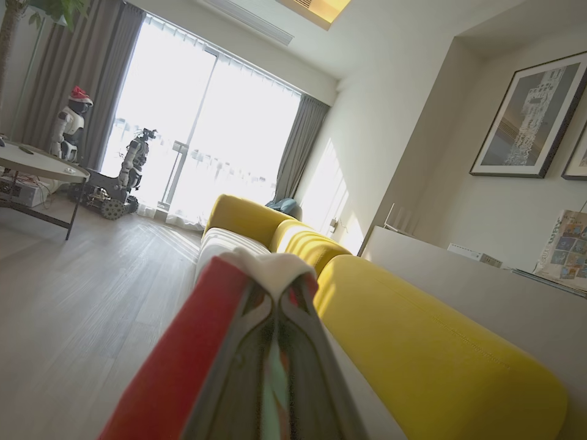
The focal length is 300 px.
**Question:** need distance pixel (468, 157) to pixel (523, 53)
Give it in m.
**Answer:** 0.660 m

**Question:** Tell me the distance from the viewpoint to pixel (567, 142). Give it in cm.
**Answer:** 137.5 cm

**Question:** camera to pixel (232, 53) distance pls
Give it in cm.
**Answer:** 339.2 cm

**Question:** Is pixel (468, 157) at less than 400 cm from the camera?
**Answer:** yes

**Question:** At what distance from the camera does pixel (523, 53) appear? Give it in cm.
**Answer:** 178.7 cm

